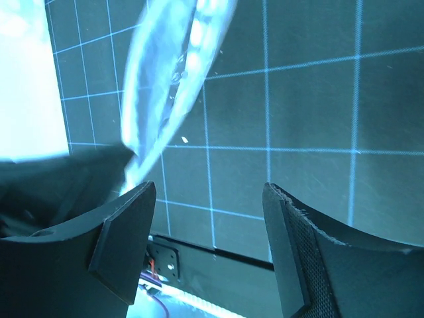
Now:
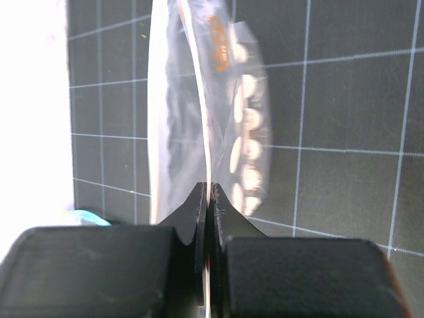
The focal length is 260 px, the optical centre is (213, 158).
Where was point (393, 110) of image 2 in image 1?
[347, 15]
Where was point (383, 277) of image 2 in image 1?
on the gripper
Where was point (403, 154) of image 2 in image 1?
[360, 57]
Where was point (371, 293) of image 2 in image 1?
on the gripper
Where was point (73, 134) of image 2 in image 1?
[62, 99]
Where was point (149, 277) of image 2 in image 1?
on the gripper
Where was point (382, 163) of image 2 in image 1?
[341, 70]
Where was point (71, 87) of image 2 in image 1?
[54, 52]
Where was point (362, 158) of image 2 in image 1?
[322, 69]
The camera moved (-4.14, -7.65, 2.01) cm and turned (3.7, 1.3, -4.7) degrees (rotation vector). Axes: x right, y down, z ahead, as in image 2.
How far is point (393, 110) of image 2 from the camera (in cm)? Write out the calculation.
Match in image 1: (347, 15)
Lens distortion: small
Without the rotation = (347, 15) rotated by (-3.7, -1.3, 4.7) degrees = (346, 48)
Shift in y = 48 - 110 = -62 px
Pixels from centre = 48 - 158 = -110 px
Depth = (focal length · move down - pixels from centre · move ahead) / shift = (260 · (-7.65) - (-110) · 2.01) / (-62) = (-1989 - (-221.1)) / (-62) = -1767.9 / (-62) = 28.5 cm
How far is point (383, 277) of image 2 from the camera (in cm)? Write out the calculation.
Match in image 1: it moves with the camera, so can't triangulate
Estimated depth ≈ 3.1 cm
